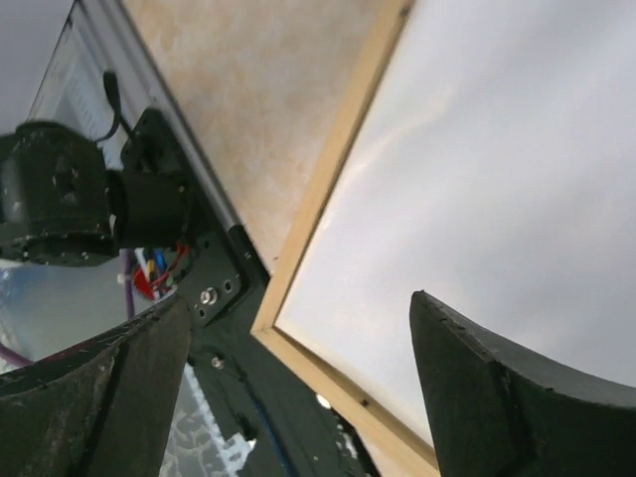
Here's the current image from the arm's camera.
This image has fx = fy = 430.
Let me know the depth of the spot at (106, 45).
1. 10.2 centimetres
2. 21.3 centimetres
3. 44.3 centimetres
3. 44.3 centimetres
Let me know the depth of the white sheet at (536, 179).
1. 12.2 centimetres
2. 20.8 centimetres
2. 20.8 centimetres
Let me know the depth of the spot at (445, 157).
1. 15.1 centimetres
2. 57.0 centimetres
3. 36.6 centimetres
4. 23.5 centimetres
4. 23.5 centimetres
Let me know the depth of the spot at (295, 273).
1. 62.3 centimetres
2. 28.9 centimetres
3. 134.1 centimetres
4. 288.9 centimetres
2. 28.9 centimetres
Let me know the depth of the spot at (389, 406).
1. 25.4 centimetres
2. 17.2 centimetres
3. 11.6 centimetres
1. 25.4 centimetres
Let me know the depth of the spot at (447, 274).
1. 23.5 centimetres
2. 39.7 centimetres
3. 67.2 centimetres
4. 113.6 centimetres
1. 23.5 centimetres
